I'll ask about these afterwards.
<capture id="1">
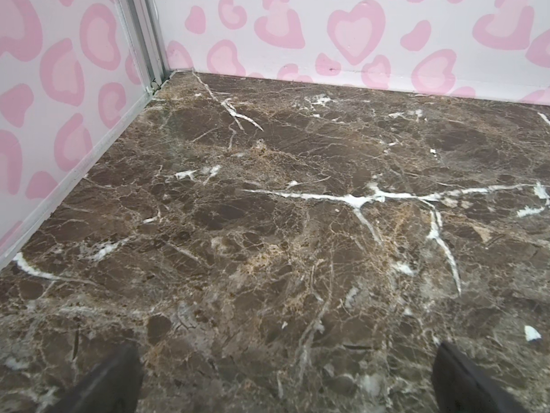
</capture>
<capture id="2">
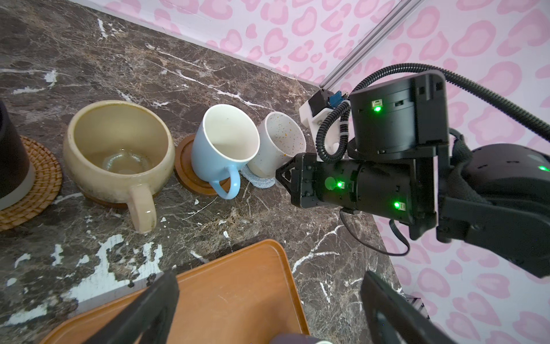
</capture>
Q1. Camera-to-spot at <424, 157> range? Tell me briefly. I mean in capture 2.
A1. It's roughly 160 millimetres from the lens.

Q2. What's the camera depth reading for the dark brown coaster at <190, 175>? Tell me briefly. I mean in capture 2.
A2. Roughly 312 millimetres from the viewpoint.

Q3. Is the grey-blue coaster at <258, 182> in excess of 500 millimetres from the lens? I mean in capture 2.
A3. No

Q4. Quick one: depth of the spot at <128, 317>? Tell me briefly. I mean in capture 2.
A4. Its depth is about 64 millimetres.

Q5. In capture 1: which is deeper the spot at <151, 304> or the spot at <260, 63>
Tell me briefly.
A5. My answer is the spot at <260, 63>.

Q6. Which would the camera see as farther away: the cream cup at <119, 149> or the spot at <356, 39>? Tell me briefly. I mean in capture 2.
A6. My answer is the spot at <356, 39>.

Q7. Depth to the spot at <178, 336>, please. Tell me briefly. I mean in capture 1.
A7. Its depth is about 201 millimetres.

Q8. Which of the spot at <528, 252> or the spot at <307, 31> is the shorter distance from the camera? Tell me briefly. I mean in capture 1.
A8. Closer: the spot at <528, 252>

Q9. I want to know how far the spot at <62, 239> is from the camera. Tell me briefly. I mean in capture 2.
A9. I'd estimate 214 millimetres.

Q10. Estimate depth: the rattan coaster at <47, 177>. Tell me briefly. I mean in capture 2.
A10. The camera is 221 millimetres from the rattan coaster at <47, 177>.

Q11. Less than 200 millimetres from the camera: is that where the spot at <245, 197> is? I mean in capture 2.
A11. No

